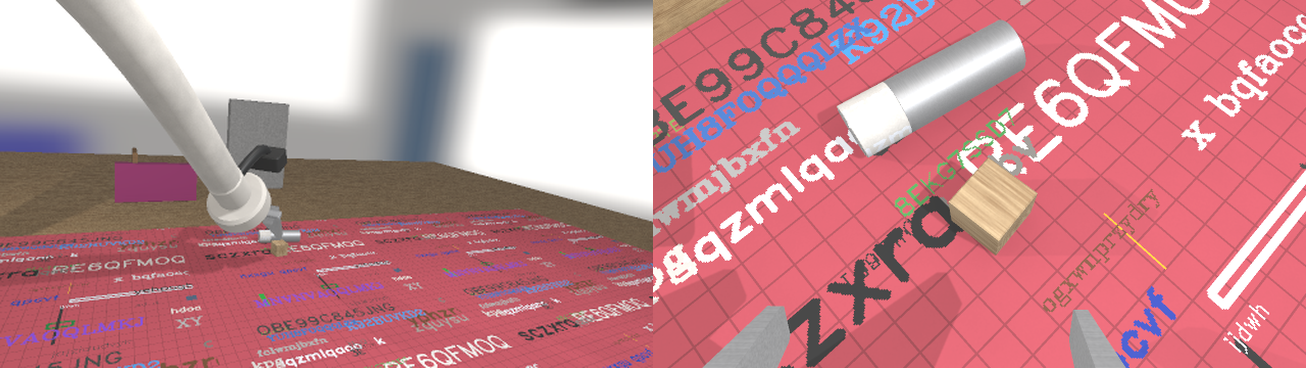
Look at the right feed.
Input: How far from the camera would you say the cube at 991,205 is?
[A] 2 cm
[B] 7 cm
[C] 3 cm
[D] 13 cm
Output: D
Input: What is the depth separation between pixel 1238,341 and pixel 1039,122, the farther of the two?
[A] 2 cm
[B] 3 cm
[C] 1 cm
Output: B
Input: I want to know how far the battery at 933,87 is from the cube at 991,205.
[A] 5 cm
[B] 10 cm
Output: A
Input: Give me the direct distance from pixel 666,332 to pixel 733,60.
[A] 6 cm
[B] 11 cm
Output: B
